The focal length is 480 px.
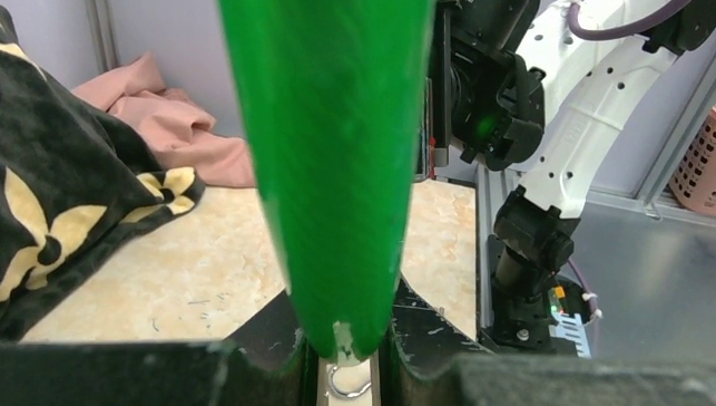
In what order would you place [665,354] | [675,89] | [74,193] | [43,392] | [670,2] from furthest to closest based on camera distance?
[675,89] > [665,354] > [74,193] > [670,2] > [43,392]

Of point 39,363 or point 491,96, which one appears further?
point 491,96

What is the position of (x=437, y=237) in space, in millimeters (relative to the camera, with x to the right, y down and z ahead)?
(118, 50, 722)

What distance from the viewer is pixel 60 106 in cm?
54.1

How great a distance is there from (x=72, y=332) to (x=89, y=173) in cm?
18.1

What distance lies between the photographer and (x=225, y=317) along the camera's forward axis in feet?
1.83

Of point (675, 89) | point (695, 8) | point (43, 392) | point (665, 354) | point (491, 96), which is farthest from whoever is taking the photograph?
point (675, 89)

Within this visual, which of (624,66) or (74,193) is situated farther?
(74,193)

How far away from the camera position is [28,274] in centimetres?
51.2

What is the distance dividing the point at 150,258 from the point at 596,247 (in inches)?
25.44

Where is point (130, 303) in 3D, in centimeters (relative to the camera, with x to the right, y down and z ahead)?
(-26.5, 11.7, 55.5)

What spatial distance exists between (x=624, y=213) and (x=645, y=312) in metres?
0.24

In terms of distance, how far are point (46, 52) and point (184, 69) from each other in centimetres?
22.5

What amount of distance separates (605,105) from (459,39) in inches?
10.50

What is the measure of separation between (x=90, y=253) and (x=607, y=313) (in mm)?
661

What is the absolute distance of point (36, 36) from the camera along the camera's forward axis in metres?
0.75

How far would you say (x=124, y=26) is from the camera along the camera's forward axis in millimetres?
876

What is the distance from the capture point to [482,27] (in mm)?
290

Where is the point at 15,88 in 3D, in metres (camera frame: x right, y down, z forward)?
(-0.366, -0.122, 0.502)

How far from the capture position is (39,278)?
1.746 feet

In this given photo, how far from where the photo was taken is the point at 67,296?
55.1 centimetres

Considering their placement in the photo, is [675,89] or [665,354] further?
[675,89]

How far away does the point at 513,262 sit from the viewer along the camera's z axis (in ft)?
1.96
